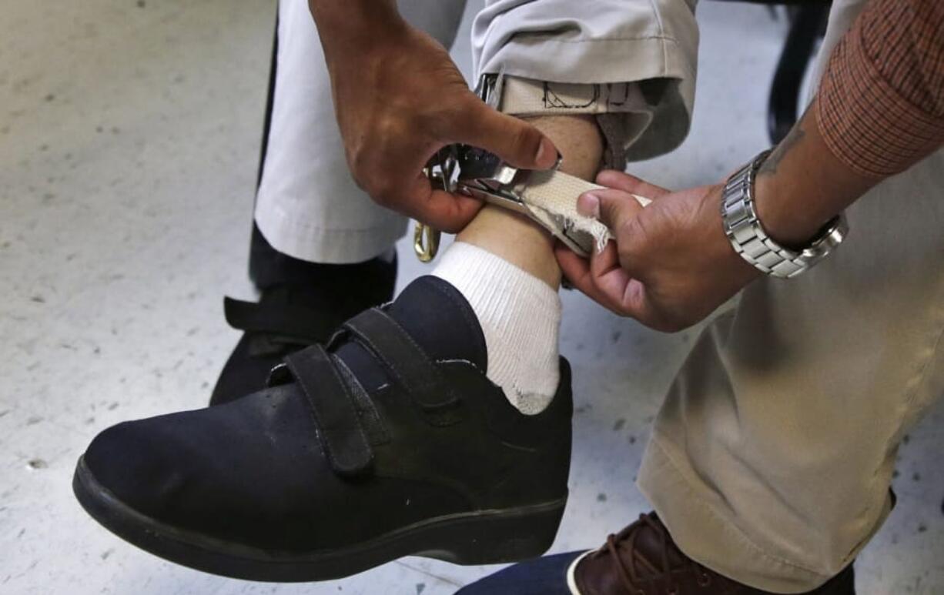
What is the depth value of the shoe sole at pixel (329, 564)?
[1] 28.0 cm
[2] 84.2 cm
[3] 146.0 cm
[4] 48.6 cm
[2] 84.2 cm
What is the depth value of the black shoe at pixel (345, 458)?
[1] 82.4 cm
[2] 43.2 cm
[1] 82.4 cm
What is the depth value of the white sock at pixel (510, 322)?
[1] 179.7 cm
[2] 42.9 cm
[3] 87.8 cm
[3] 87.8 cm
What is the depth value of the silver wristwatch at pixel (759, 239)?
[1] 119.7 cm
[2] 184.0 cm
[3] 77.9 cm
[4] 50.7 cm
[3] 77.9 cm
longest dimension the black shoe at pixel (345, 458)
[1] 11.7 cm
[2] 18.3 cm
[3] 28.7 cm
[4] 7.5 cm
[3] 28.7 cm
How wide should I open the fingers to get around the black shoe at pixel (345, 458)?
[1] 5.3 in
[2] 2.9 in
[1] 5.3 in
